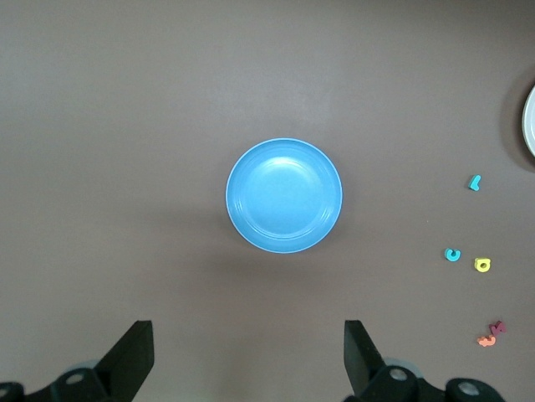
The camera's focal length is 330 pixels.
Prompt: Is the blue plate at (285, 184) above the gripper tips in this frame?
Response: yes

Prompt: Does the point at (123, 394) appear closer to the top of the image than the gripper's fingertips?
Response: no

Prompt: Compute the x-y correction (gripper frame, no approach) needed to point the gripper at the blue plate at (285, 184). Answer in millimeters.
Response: right by 36, up by 61

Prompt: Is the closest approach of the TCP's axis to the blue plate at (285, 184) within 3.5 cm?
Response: no

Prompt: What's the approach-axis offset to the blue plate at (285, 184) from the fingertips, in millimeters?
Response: 408

